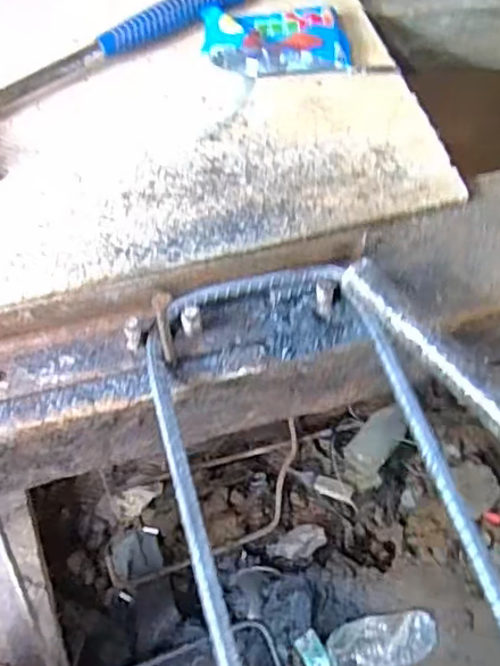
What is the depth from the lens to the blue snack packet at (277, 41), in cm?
49.3
